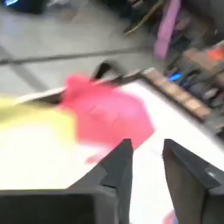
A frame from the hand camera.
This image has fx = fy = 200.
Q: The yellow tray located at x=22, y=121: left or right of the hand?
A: left
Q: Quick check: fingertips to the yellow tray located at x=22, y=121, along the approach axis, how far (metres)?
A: Close to 0.198 metres.
